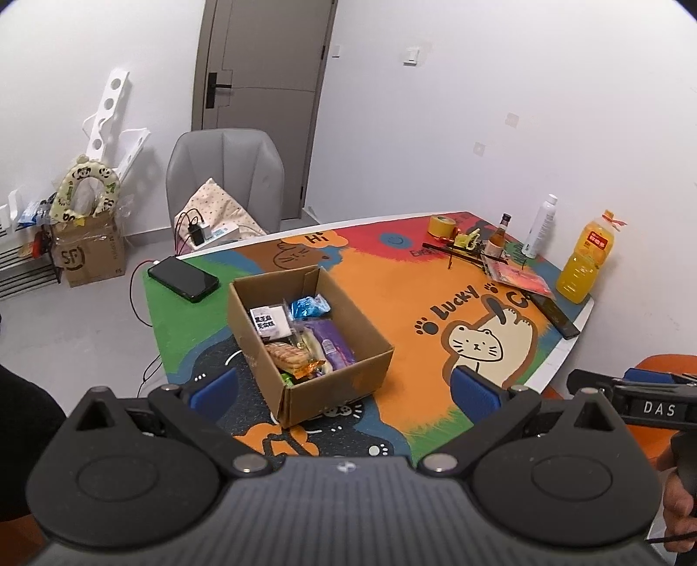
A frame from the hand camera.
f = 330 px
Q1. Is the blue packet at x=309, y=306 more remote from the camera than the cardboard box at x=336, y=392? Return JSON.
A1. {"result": true}

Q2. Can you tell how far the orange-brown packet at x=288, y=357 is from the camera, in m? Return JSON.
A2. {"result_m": 0.42}

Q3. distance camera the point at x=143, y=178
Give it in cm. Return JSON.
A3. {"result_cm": 167}

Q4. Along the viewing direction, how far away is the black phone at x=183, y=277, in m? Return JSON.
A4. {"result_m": 0.59}

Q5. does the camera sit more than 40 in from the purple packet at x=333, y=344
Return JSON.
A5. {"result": false}

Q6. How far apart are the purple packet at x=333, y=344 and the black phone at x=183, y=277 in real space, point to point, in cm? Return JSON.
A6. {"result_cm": 35}

